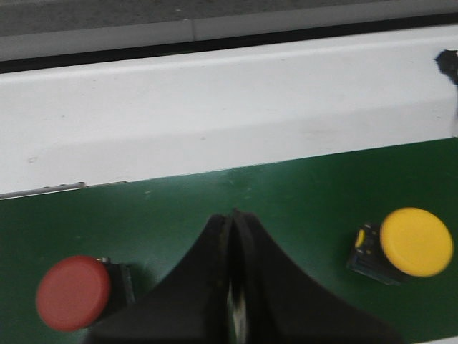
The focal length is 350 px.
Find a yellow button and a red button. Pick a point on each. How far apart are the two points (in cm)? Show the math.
Yellow button: at (416, 240), depth ≈ 20.4 cm
Red button: at (74, 290), depth ≈ 19.2 cm
Gap in the image plane ≈ 19.3 cm
Depth gap = 20.4 - 19.2 = 1.2 cm
Straight-line distance = sqrt(gap in the image plane^2 + depth gap^2) = sqrt(19.3^2 + 1.2^2) = 19.3 cm
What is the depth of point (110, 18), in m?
0.36
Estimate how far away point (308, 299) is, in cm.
6.9
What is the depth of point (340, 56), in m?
0.42
